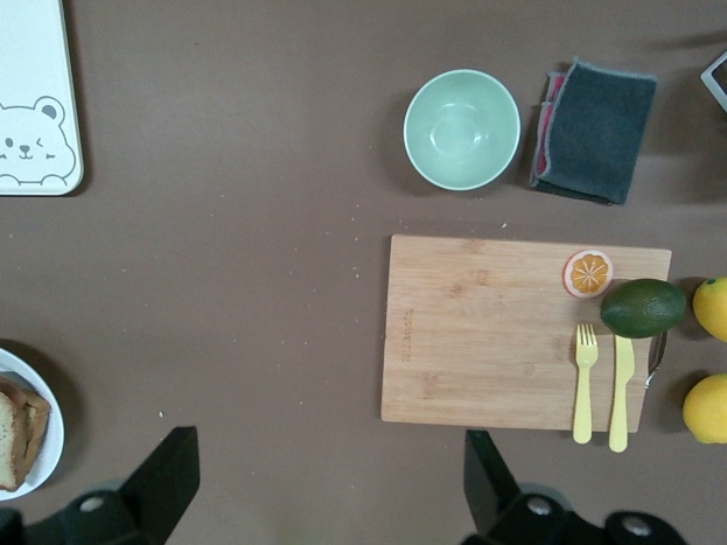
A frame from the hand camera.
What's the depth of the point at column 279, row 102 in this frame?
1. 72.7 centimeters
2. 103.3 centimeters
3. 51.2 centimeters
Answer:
3
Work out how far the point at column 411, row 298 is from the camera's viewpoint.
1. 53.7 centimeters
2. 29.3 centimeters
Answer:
1
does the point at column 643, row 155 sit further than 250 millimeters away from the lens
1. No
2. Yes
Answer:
2
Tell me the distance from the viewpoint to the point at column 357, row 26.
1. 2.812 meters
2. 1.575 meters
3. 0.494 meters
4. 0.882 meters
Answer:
3
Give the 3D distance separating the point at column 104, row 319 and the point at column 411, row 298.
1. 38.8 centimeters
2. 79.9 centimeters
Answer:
1
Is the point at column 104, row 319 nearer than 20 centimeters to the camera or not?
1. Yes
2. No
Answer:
2
